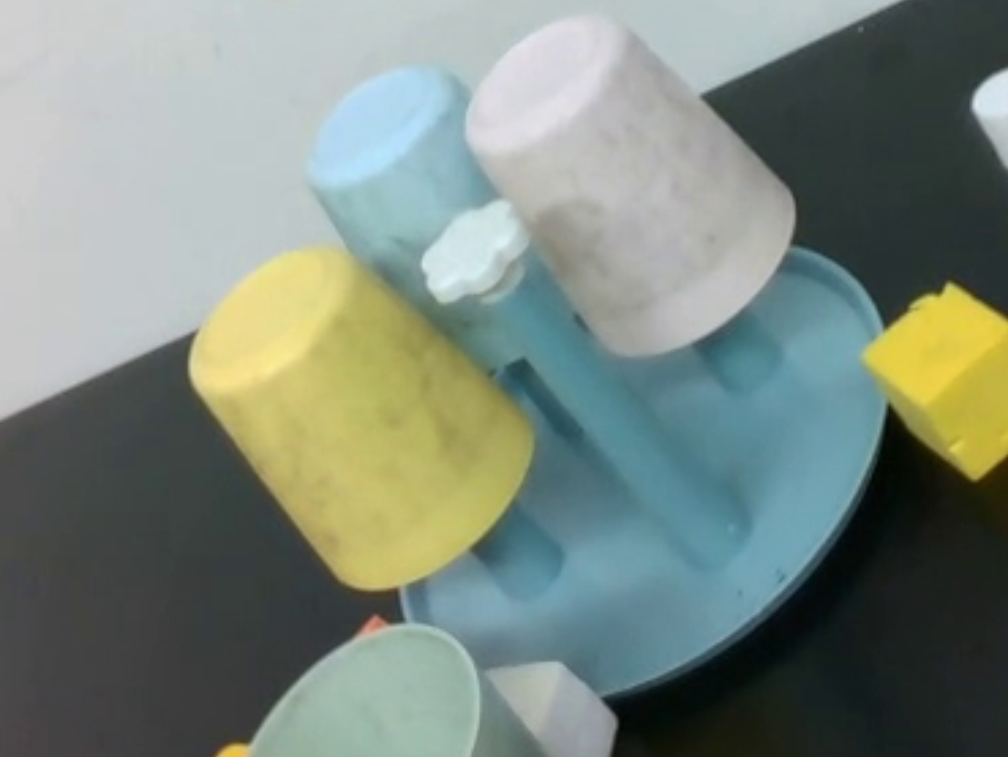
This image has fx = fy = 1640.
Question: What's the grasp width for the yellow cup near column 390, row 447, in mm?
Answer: About 53 millimetres.

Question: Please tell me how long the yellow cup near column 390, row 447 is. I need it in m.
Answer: About 0.082 metres.

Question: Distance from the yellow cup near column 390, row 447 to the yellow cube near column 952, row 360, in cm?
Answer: About 13.4 centimetres.

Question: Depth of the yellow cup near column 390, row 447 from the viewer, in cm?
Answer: About 37.2 centimetres.

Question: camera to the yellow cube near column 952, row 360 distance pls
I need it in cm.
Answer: About 39.3 centimetres.

